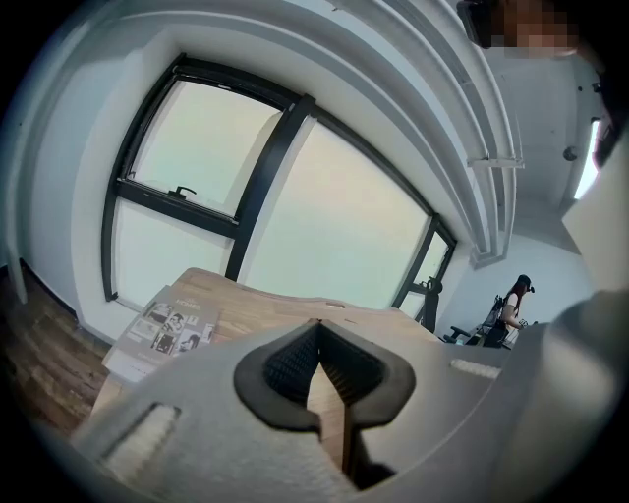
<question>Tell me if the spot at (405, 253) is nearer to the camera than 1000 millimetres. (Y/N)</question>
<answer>N</answer>
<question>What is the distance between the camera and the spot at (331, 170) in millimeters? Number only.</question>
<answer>919</answer>
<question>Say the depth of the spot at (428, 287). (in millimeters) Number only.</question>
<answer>1280</answer>
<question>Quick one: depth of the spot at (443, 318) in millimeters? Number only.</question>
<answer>1658</answer>
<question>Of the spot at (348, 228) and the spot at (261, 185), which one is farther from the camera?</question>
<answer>spot at (348, 228)</answer>
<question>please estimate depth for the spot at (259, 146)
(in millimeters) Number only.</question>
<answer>713</answer>
